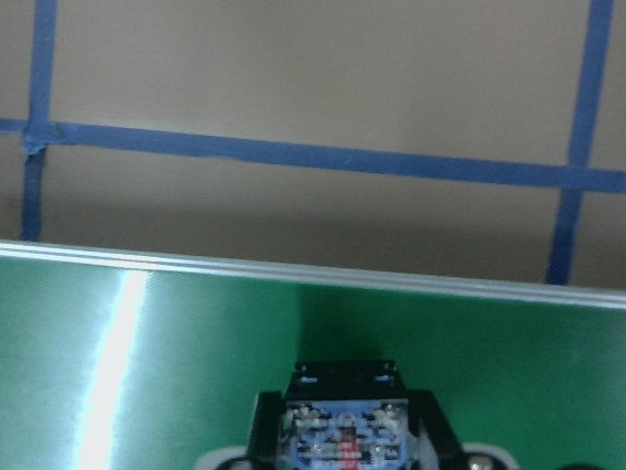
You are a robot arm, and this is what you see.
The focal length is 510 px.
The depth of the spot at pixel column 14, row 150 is 0.238 m.
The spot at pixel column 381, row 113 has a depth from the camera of 0.230 m.
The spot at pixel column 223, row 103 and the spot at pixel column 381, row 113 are 0.072 m apart.
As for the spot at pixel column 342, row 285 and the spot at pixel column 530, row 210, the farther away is the spot at pixel column 530, row 210.
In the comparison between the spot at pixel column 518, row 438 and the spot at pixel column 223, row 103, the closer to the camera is the spot at pixel column 518, row 438.
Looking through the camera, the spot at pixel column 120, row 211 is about 0.239 m away.
